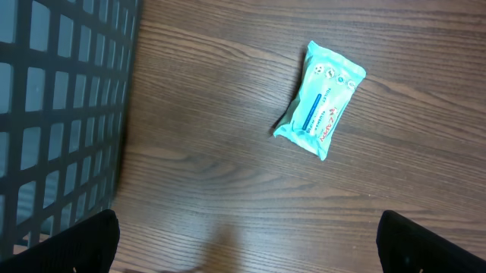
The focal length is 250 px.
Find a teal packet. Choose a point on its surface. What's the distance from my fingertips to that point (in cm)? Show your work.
Where the fingertips would meet: at (241, 224), depth ≈ 9.5 cm
Teal packet: at (332, 76), depth ≈ 30.2 cm
Ahead = object depth - fingertip depth = 30.2 - 9.5 = 20.7 cm
Right of the fingertips ≈ 11.0 cm
Down from the fingertips ≈ -10.9 cm
Distance = √(ahead² + right² + down²) = √(20.7² + 11.0² + (-10.9)²) = 25.9 cm
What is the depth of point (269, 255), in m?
0.371
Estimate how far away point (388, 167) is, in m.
0.351
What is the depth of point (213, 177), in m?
0.352
